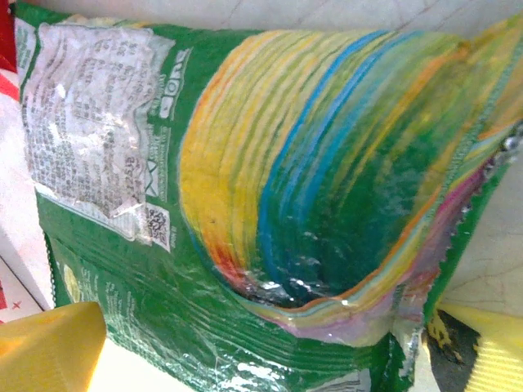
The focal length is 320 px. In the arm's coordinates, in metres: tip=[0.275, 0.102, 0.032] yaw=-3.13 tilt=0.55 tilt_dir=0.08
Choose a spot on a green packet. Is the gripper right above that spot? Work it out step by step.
Green packet: at (245, 204)
Where the gripper would land: (262, 318)
Offset right in the image ≈ 0.001 m
Offset up in the image ≈ 0.043 m
Image right, in the arm's axes = (cos(yaw), sin(yaw)) = (cos(-3.13), sin(-3.13)) = (-1.000, -0.012)
Image up, in the arm's axes = (-sin(yaw), cos(yaw)) = (0.012, -1.000)
Move = offset right × image right + offset up × image up = 0.001 × (-1.000, -0.012) + 0.043 × (0.012, -1.000) = (0.000, -0.043) m
Goal = tip + move = (0.275, 0.102) + (0.000, -0.043) = (0.275, 0.059) m
Length of the move = √(0.000² + (-0.043)²) = 0.043 m
Lined up (within 0.02 m)? 0.043 ≥ 0.02, so no
